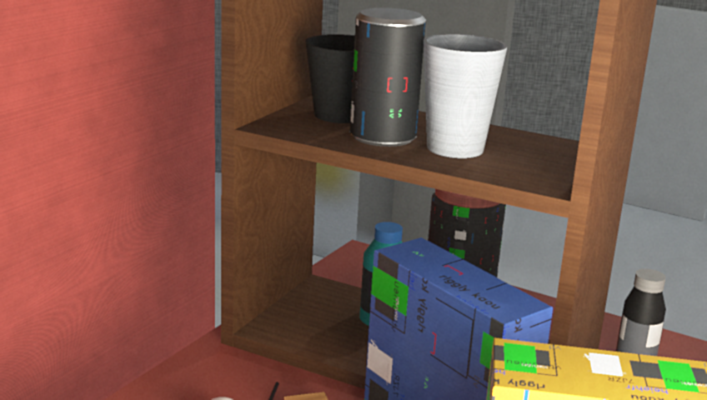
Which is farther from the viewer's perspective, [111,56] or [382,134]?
[111,56]

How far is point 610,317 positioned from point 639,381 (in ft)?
1.750

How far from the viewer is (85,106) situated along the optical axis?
3.815ft

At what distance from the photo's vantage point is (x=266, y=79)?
981 mm

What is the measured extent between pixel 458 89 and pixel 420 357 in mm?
243

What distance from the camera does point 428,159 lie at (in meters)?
0.893

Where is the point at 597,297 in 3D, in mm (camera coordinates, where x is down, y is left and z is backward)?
(97, -242, -952)

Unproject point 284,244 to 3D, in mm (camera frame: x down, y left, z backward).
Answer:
(51, 78, -1095)

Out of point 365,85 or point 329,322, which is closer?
point 365,85

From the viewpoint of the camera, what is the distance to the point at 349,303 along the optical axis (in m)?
1.110

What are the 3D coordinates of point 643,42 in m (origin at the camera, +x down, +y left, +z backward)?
(-0.143, -0.264, -0.877)

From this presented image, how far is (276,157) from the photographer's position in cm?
103.5

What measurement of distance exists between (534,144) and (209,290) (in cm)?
69.5

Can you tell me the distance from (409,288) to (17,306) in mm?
551

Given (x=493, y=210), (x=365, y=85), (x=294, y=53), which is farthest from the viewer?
(x=493, y=210)

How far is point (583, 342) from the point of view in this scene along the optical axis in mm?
931

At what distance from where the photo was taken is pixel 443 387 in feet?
2.665

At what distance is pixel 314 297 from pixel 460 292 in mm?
364

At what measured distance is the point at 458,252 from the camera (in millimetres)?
1133

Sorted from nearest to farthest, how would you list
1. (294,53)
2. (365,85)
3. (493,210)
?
(365,85) < (294,53) < (493,210)

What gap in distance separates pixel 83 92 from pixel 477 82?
523 millimetres

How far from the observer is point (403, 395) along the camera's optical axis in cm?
86.0

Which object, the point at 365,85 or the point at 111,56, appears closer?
the point at 365,85
